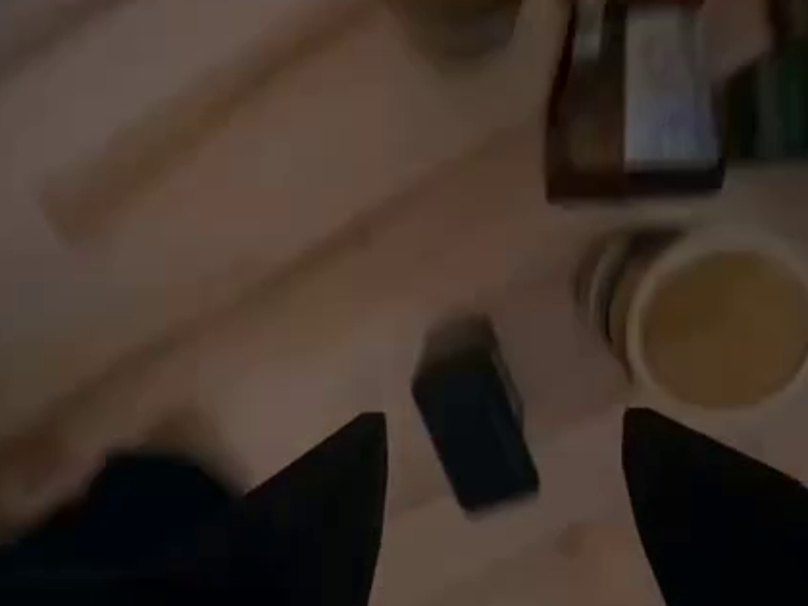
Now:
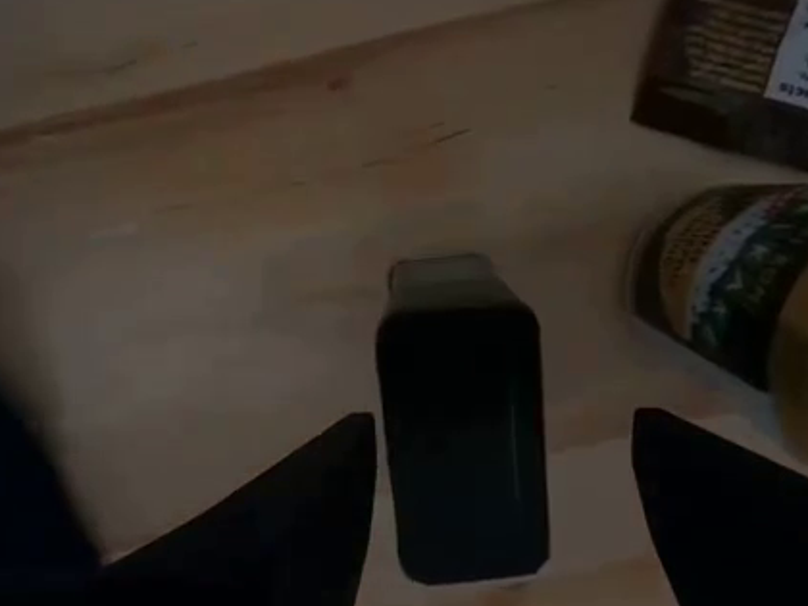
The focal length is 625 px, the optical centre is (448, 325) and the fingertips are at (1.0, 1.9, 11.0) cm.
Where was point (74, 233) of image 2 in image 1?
[238, 372]
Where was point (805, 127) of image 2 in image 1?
[659, 176]
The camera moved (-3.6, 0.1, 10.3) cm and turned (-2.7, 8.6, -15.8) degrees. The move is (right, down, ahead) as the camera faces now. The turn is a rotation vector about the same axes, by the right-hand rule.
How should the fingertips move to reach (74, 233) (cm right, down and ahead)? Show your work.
Match in image 1: (238, 372)
Lens distortion: too large to triangulate
Depth: about 18.7 cm
Right of the camera = (x - centre x) * depth / focal length = (74 - 448) * 18.7 / 625 = -11.2 cm
Down from the camera = (y - centre y) * depth / focal length = (233 - 325) * 18.7 / 625 = -2.8 cm
From the fingertips = (right, down, depth) - fingertips = (-11.2, -2.8, 18.7) - (1.0, 1.9, 11.0) = (-12.2, -4.7, 7.7) cm
Would the fingertips close on that exact spot? no
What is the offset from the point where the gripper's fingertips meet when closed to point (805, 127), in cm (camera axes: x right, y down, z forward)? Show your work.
Match in image 1: (659, 176)
Lens distortion: small
With the camera's turn undone = (659, 176) rotated by (2.7, -8.6, 15.8) degrees = (596, 201)
Shift in x = 596 - 805 = -209 px
Pixels from centre = 596 - 448 = 148 px
Depth = (focal length * move right - pixels from centre * move ahead) / shift = (625 * (-3.6) - 148 * 10.3) / (-209) = (-2250 - 1524.4) / (-209) = -3774.4 / (-209) = 18.1 cm
Right of the camera: about 10.5 cm
Down from the camera: about -5.8 cm
From the fingertips = (right, down, depth) - fingertips = (10.5, -5.8, 18.1) - (1.0, 1.9, 11.0) = (9.5, -7.7, 7.1) cm
Would the fingertips close on that exact spot? no
